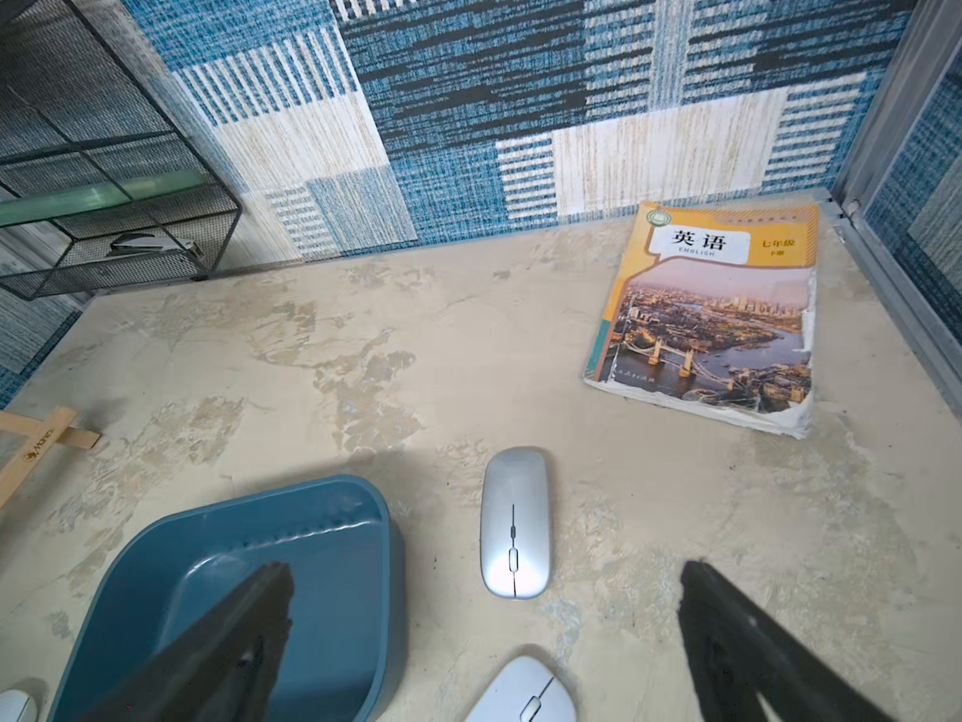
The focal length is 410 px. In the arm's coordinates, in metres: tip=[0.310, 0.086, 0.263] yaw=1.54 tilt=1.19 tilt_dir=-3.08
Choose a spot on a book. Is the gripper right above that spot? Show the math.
Book: at (702, 344)
Going straight down, the gripper lands at: (561, 685)
Offset right in the image ≈ 0.163 m
Offset up in the image ≈ 0.241 m
Image right, in the arm's axes = (cos(yaw), sin(yaw)) = (cos(1.54), sin(1.54)) = (0.031, 1.000)
Image up, in the arm's axes = (-sin(yaw), cos(yaw)) = (-1.000, 0.031)
Move = offset right * image right + offset up * image up = 0.163 * (0.031, 1.000) + 0.241 * (-1.000, 0.031) = (-0.236, 0.170) m
Target = tip + move = (0.310, 0.086) + (-0.236, 0.170) = (0.074, 0.256) m
Length of the move = sqrt((-0.236)^2 + 0.170^2) = 0.291 m
Lined up (within 0.02 m)? 0.291 >= 0.02, so no
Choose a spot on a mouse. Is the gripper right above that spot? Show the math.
Mouse: at (513, 505)
Going straight down, the gripper lands at: (561, 685)
Offset right in the image ≈ -0.025 m
Offset up in the image ≈ 0.111 m
Image right, in the arm's axes = (cos(yaw), sin(yaw)) = (cos(1.54), sin(1.54)) = (0.031, 1.000)
Image up, in the arm's axes = (-sin(yaw), cos(yaw)) = (-1.000, 0.031)
Move = offset right * image right + offset up * image up = -0.025 * (0.031, 1.000) + 0.111 * (-1.000, 0.031) = (-0.112, -0.022) m
Target = tip + move = (0.310, 0.086) + (-0.112, -0.022) = (0.198, 0.064) m
Length of the move = sqrt((-0.112)^2 + (-0.022)^2) = 0.114 m
Lined up (within 0.02 m)? 0.114 >= 0.02, so no
